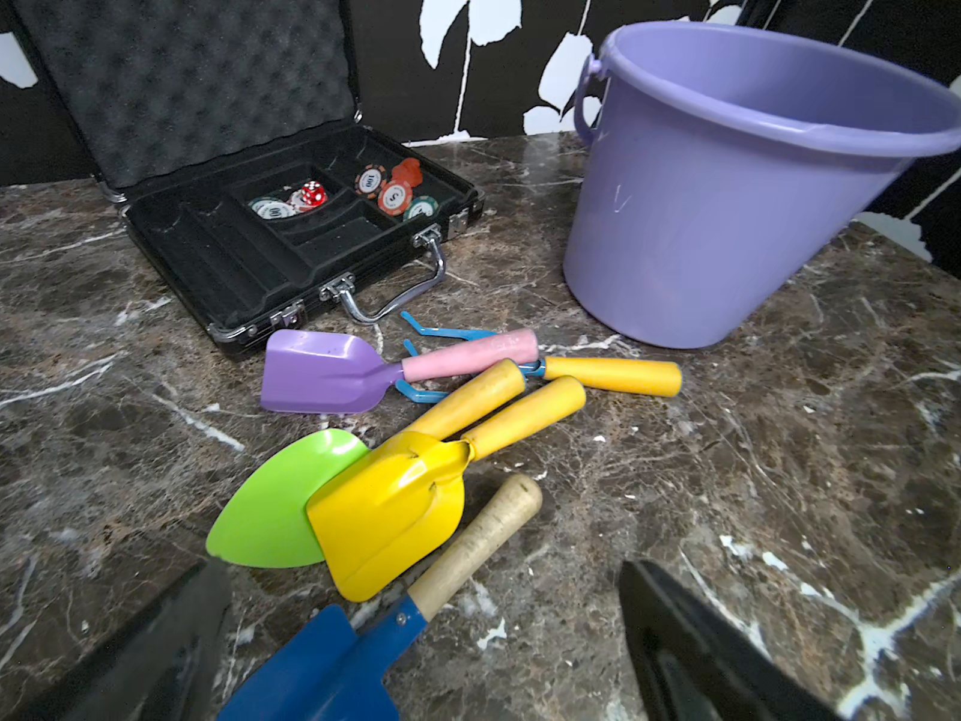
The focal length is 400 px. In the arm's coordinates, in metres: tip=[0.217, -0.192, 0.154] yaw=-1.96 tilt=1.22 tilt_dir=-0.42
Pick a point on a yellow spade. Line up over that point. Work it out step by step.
Yellow spade: at (391, 505)
Where the gripper would land: (398, 668)
Error right in the picture ~ -0.008 m
Error up in the picture ~ 0.067 m
Picture right, in the arm's axes = (cos(yaw), sin(yaw)) = (cos(-1.96), sin(-1.96)) = (-0.379, -0.925)
Picture up, in the arm's axes = (-sin(yaw), cos(yaw)) = (0.925, -0.379)
Move = error right * picture right + error up * picture up = -0.008 * (-0.379, -0.925) + 0.067 * (0.925, -0.379) = (0.065, -0.018) m
Goal = tip + move = (0.217, -0.192) + (0.065, -0.018) = (0.282, -0.210) m
Length of the move = sqrt(0.065**2 + (-0.018)**2) = 0.067 m
Lined up to begin with (within 0.02 m)? 0.067 >= 0.02, so no
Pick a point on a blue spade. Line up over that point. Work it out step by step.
Blue spade: at (330, 673)
Where the gripper would land: (398, 668)
Error right in the picture ~ -0.033 m
Error up in the picture ~ -0.003 m
Picture right, in the arm's axes = (cos(yaw), sin(yaw)) = (cos(-1.96), sin(-1.96)) = (-0.379, -0.925)
Picture up, in the arm's axes = (-sin(yaw), cos(yaw)) = (0.925, -0.379)
Move = error right * picture right + error up * picture up = -0.033 * (-0.379, -0.925) + (-0.003) * (0.925, -0.379) = (0.010, 0.032) m
Goal = tip + move = (0.217, -0.192) + (0.010, 0.032) = (0.227, -0.160) m
Length of the move = sqrt(0.010**2 + 0.032**2) = 0.034 m
Lined up to begin with (within 0.02 m)? 0.034 >= 0.02, so no
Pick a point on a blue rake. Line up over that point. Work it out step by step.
Blue rake: at (436, 330)
Where the gripper would land: (398, 668)
Error right in the picture ~ 0.024 m
Error up in the picture ~ 0.214 m
Picture right, in the arm's axes = (cos(yaw), sin(yaw)) = (cos(-1.96), sin(-1.96)) = (-0.379, -0.925)
Picture up, in the arm's axes = (-sin(yaw), cos(yaw)) = (0.925, -0.379)
Move = error right * picture right + error up * picture up = 0.024 * (-0.379, -0.925) + 0.214 * (0.925, -0.379) = (0.189, -0.103) m
Goal = tip + move = (0.217, -0.192) + (0.189, -0.103) = (0.406, -0.295) m
Length of the move = sqrt(0.189**2 + (-0.103)**2) = 0.215 m
Lined up to begin with (within 0.02 m)? 0.215 >= 0.02, so no
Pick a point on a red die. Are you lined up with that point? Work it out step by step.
Red die: at (315, 194)
Where the gripper would land: (398, 668)
Error right in the picture ~ -0.102 m
Error up in the picture ~ 0.369 m
Picture right, in the arm's axes = (cos(yaw), sin(yaw)) = (cos(-1.96), sin(-1.96)) = (-0.379, -0.925)
Picture up, in the arm's axes = (-sin(yaw), cos(yaw)) = (0.925, -0.379)
Move = error right * picture right + error up * picture up = -0.102 * (-0.379, -0.925) + 0.369 * (0.925, -0.379) = (0.380, -0.046) m
Goal = tip + move = (0.217, -0.192) + (0.380, -0.046) = (0.597, -0.238) m
Length of the move = sqrt(0.380**2 + (-0.046)**2) = 0.383 m
Lined up (within 0.02 m)? 0.383 >= 0.02, so no
